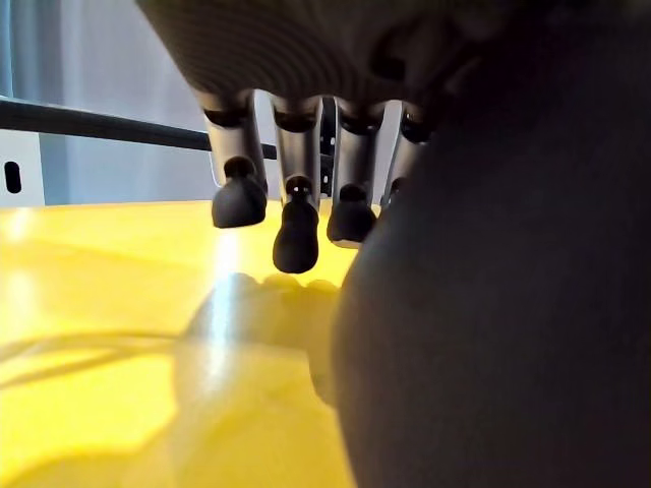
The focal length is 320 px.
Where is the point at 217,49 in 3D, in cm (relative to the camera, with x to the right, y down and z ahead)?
(-2.3, -4.4, 6.6)

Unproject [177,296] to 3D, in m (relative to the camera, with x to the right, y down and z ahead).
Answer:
(-0.065, 0.014, 0.137)

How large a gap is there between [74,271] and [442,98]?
157 millimetres

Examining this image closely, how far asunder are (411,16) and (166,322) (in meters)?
0.121

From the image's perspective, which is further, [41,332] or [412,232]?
[41,332]

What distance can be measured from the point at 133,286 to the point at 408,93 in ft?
0.427

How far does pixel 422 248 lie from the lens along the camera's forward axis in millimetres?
70

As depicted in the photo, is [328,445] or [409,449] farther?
[328,445]

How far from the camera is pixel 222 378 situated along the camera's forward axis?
102 millimetres

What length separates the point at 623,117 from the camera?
39mm

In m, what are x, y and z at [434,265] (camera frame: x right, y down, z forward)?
(0.022, 0.001, 0.067)

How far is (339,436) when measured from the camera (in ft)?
0.289

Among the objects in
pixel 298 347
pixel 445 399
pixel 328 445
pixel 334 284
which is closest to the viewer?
pixel 445 399

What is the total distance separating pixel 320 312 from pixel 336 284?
0.029 metres

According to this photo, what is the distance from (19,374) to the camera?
0.301 feet

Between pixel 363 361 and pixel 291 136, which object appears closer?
pixel 363 361

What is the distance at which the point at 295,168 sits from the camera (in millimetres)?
137

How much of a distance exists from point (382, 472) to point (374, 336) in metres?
0.029

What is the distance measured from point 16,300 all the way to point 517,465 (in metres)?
0.167

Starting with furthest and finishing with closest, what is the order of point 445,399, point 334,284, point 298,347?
1. point 334,284
2. point 298,347
3. point 445,399

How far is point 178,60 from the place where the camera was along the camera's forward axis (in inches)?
2.76

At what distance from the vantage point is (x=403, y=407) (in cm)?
6.9

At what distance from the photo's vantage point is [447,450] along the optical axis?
0.059m
